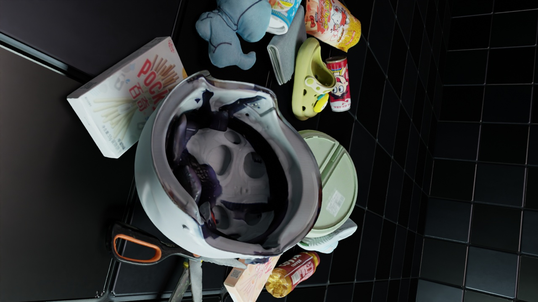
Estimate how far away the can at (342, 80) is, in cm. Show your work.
Opposite edges: (335, 56), (341, 111)
Real span across the view ≈ 14.2 cm
Span in the image = √((341 − 335)² + (111 − 56)²) = 55 px
Focal length ≈ 390 px
Depth = focal length × real span ÷ span in the image = 390 × 14.2 ÷ 55 = 100.7 cm
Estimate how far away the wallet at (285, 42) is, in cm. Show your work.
Opposite edges: (303, 6), (276, 78)
Real span across the view ≈ 15.3 cm
Span in the image = √((303 − 276)² + (78 − 6)²) = 77 px
Depth = focal length × real span ÷ span in the image = 390 × 15.3 ÷ 77 = 77.5 cm
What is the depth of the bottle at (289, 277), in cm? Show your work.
Opposite edges: (267, 291), (316, 253)
Real span across the view ≈ 13.8 cm
Span in the image = √((316 − 267)² + (291 − 253)²) = 62 px
Depth = focal length × real span ÷ span in the image = 390 × 13.8 ÷ 62 = 86.8 cm
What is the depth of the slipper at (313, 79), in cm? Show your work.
Opposite edges: (314, 37), (305, 120)
Real span across the view ≈ 17.3 cm
Span in the image = √((314 − 305)² + (120 − 37)²) = 83 px
Depth = focal length × real span ÷ span in the image = 390 × 17.3 ÷ 83 = 81.3 cm
